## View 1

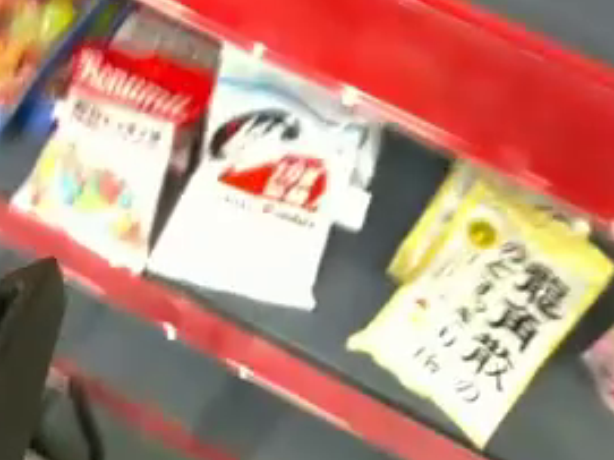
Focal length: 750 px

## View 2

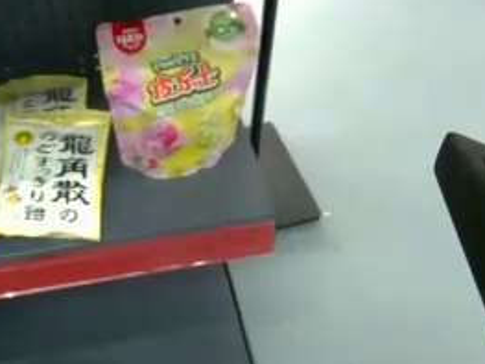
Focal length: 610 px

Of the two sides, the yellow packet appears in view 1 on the right.
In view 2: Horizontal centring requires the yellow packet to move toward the right.
